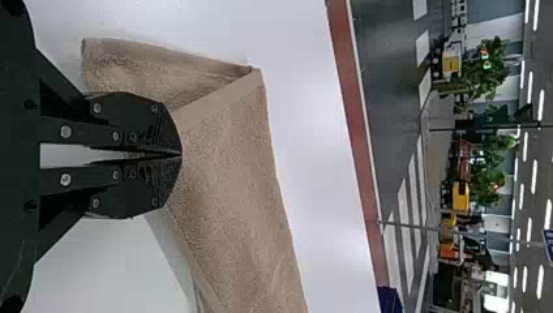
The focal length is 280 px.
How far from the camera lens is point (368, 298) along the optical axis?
0.648 m

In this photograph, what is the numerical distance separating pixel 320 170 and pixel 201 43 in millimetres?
272

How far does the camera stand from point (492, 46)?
852.8 centimetres

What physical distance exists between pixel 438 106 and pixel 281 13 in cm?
919.7

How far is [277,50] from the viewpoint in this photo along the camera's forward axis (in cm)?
37.3

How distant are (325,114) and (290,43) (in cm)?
13.3

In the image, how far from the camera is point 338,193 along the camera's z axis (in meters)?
0.520

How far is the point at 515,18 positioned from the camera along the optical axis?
11.503 meters

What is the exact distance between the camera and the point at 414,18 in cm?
567.3

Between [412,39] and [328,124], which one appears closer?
[328,124]

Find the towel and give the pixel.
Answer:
(228, 150)

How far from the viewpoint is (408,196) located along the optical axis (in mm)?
5237

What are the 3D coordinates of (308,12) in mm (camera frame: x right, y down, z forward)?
(48, -218, 428)

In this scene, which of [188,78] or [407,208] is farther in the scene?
[407,208]

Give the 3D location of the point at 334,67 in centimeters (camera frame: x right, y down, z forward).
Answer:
(10.1, -15.4, 49.1)

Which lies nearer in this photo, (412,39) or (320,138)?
(320,138)

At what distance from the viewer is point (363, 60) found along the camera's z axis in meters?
3.167

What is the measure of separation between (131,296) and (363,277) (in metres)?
0.518
